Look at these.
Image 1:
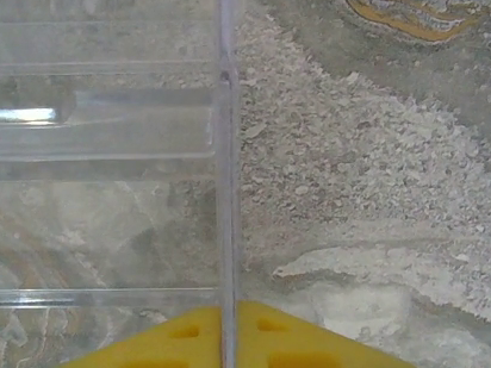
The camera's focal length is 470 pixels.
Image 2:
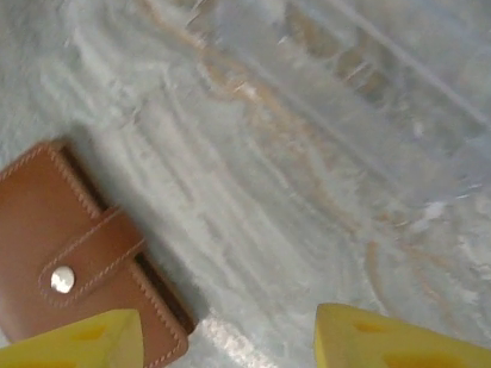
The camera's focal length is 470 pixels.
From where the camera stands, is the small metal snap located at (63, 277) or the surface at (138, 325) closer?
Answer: The surface at (138, 325).
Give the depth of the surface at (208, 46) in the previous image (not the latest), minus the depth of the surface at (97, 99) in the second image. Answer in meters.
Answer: -0.078 m.
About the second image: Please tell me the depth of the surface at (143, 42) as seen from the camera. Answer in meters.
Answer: 0.192 m.
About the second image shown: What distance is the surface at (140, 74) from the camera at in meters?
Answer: 0.194 m.
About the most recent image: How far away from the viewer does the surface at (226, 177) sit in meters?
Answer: 0.195 m.
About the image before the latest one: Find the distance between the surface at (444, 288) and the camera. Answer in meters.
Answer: 0.133 m.
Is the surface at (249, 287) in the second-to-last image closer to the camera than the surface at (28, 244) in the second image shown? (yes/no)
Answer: Yes.
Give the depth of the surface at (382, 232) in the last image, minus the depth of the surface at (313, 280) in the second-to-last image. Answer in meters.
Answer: 0.057 m.
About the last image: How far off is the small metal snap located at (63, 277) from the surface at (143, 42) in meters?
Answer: 0.102 m.
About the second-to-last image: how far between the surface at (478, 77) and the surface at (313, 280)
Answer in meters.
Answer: 0.071 m.
